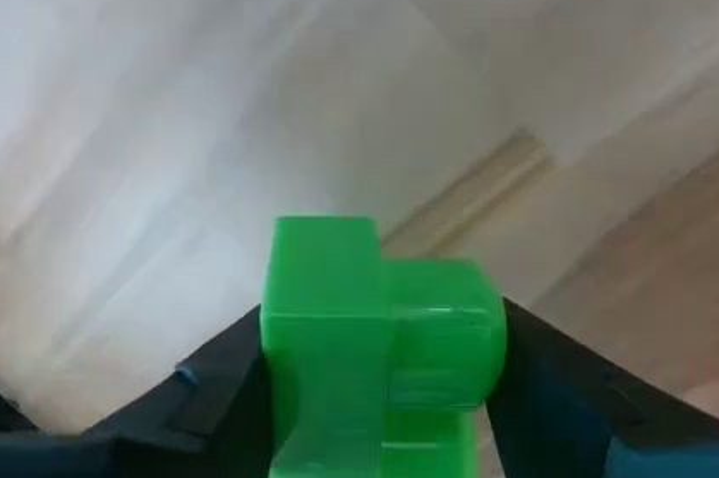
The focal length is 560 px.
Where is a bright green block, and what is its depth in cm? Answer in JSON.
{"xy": [381, 328], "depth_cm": 7.8}
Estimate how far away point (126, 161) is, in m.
0.128
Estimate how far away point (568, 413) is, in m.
0.070
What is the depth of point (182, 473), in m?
0.053
